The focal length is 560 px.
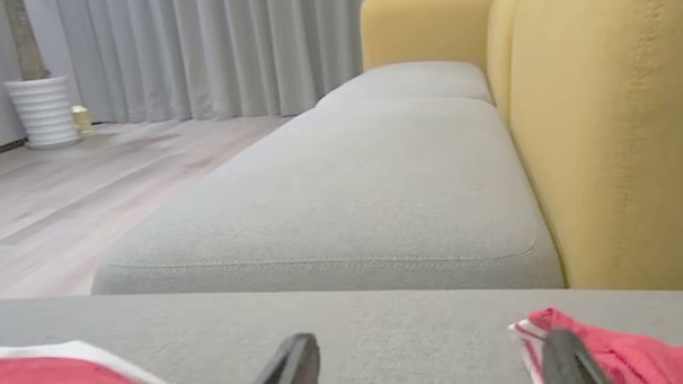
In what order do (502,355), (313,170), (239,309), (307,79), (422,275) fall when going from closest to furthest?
(502,355), (239,309), (422,275), (313,170), (307,79)

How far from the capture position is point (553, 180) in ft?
2.31

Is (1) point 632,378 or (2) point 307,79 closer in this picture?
(1) point 632,378

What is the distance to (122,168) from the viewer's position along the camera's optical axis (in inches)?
109.46

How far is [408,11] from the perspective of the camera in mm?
2808

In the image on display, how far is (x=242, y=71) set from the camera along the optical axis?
3941mm

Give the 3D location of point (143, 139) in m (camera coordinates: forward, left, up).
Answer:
(3.476, 1.111, 0.279)

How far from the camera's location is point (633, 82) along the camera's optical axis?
475 millimetres

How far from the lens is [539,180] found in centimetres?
84.3

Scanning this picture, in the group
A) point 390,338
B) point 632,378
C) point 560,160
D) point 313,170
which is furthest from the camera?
point 313,170

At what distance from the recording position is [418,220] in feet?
2.11

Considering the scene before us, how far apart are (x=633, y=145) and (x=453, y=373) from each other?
30.6cm

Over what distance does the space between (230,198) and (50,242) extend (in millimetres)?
1292

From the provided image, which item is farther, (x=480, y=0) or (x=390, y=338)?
(x=480, y=0)

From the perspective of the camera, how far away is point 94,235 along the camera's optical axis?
72.80 inches

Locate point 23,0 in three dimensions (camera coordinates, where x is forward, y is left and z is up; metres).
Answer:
(3.462, 1.689, 0.999)

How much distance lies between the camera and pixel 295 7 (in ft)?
12.34

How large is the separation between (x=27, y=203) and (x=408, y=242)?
2.11m

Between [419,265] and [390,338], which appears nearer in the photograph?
[390,338]

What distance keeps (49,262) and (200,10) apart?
258.1 centimetres

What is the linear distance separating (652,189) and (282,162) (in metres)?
0.57

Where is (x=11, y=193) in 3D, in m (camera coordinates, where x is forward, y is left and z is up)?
(2.513, 1.341, -0.021)

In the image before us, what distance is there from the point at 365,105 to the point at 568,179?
88.3 centimetres
